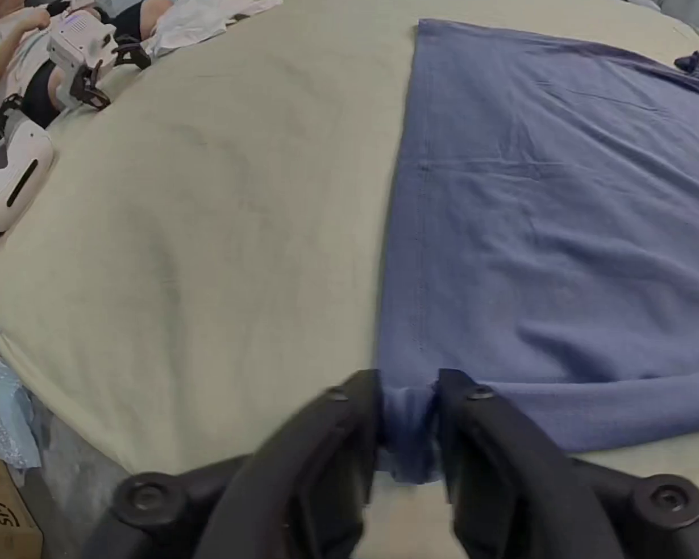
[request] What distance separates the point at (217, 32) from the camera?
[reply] About 44.0 centimetres.
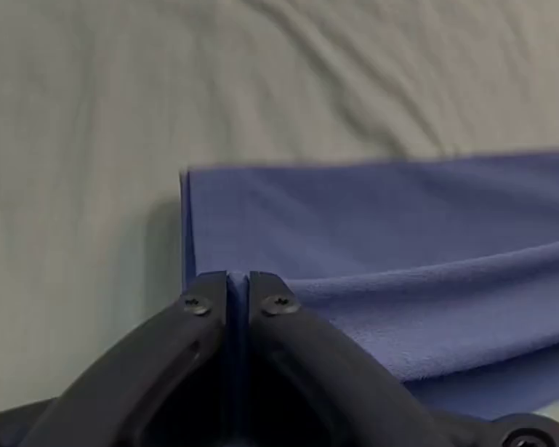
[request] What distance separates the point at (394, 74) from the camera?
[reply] About 23.9 centimetres.
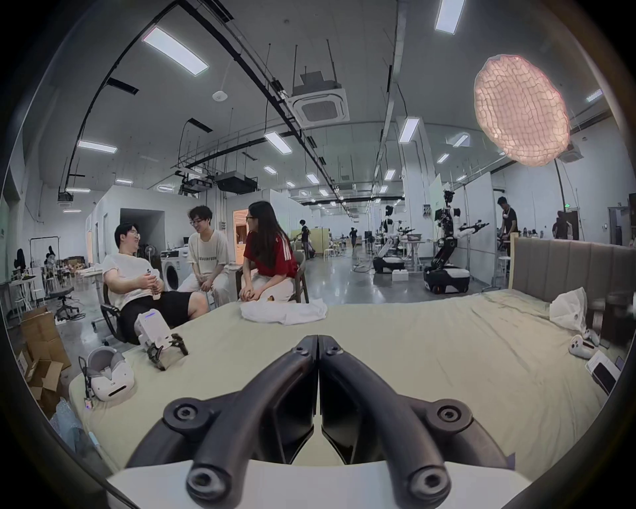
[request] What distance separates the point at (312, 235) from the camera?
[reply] About 728.2 centimetres.
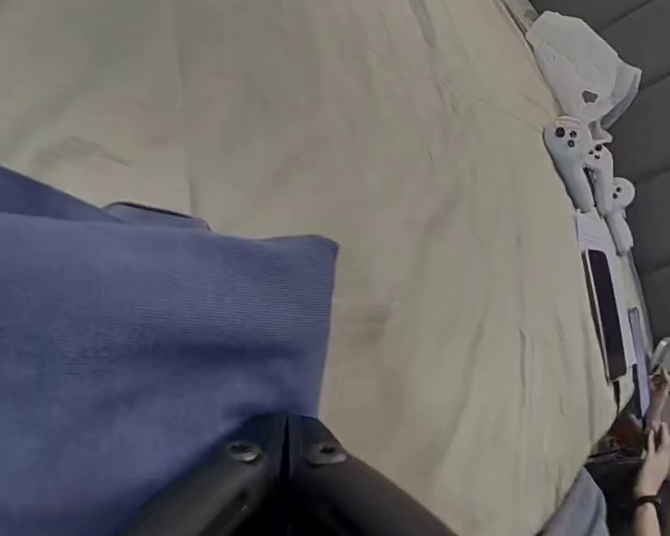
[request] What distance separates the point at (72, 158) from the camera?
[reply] About 14.0 centimetres.
